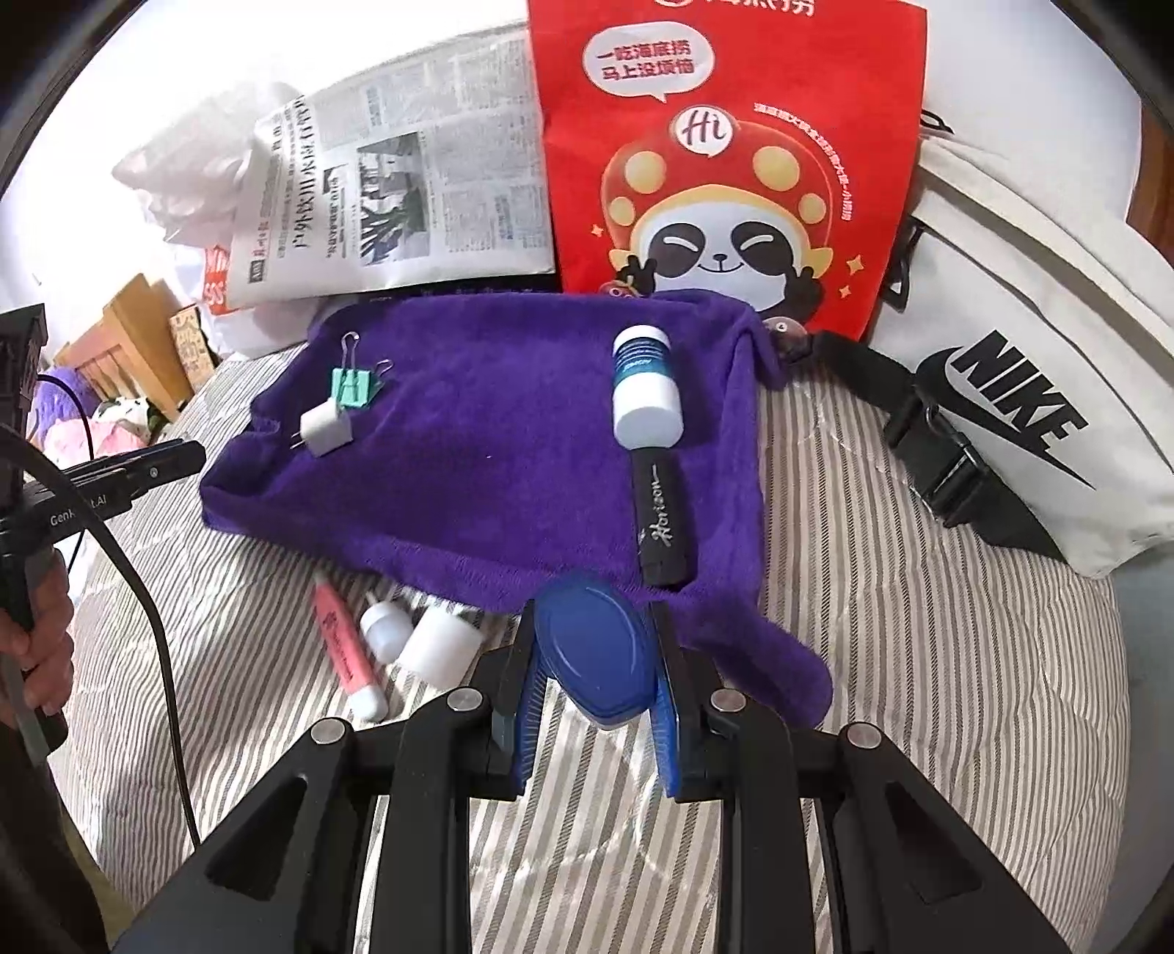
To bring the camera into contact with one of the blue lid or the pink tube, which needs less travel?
the blue lid
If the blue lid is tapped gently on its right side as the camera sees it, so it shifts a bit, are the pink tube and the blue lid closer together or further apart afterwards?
closer together
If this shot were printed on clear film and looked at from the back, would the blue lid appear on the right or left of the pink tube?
left
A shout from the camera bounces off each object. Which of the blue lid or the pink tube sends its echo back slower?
the pink tube
